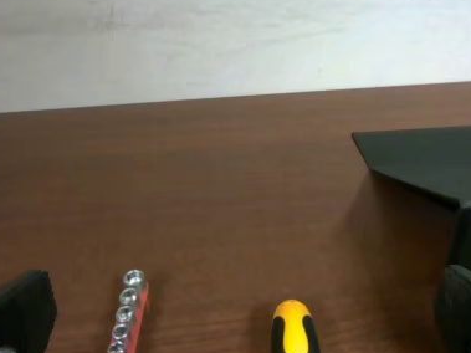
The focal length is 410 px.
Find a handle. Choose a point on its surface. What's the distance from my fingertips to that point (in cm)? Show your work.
Where the fingertips would meet: at (243, 289), depth ≈ 9.5 cm
Handle: at (293, 338), depth ≈ 23.4 cm
Forward = object depth − fingertip depth = 23.4 − 9.5 = 13.9 cm
Right of the fingertips ≈ 2.8 cm
Down from the fingertips ≈ 7.8 cm
Total distance = √(forward² + right² + down²) = √(13.9² + 2.8² + 7.8²) = 16.2 cm
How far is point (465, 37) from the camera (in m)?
0.593
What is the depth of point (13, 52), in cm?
55.2
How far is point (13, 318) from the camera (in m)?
0.079
